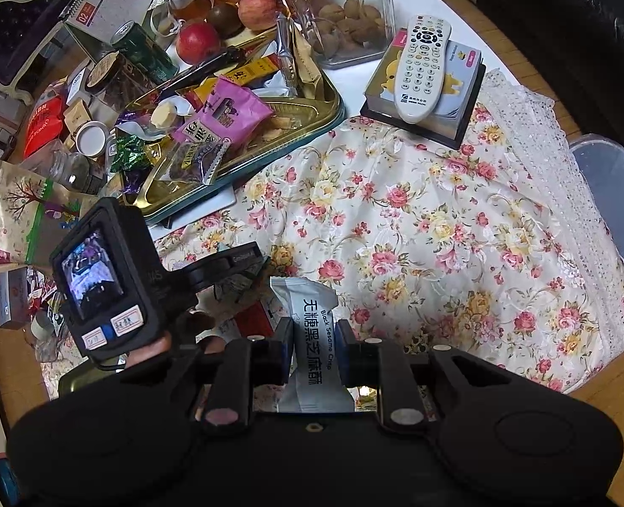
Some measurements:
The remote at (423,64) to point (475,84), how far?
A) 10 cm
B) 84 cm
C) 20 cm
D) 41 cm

A

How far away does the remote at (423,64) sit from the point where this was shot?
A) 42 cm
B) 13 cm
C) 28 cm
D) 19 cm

C

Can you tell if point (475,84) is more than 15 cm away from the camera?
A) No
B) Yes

B

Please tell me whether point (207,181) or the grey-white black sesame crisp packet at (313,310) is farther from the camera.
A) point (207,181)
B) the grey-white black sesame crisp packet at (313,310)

A

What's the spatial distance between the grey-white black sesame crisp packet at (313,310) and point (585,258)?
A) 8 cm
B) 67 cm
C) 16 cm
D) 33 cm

D

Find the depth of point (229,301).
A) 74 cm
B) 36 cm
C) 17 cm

B

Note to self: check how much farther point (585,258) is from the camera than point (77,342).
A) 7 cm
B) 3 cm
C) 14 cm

A

